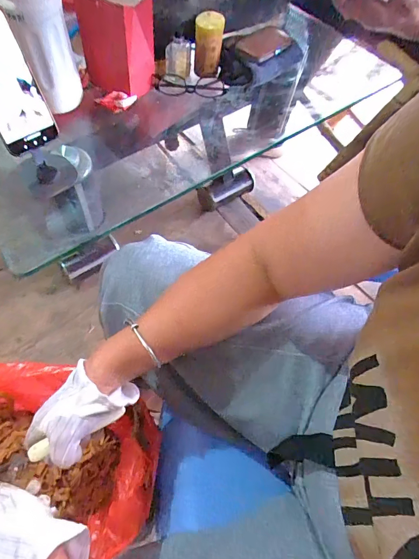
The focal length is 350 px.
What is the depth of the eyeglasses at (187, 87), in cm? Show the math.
Endpoints: (154, 86), (228, 87)
Physical span ≈ 14.2 cm
Span in the image = √((228 − 154)² + (87 − 86)²) = 74 px
Distance = focal length × physical span ÷ span in the image = 350 × 14.2 ÷ 74 = 67.2 cm
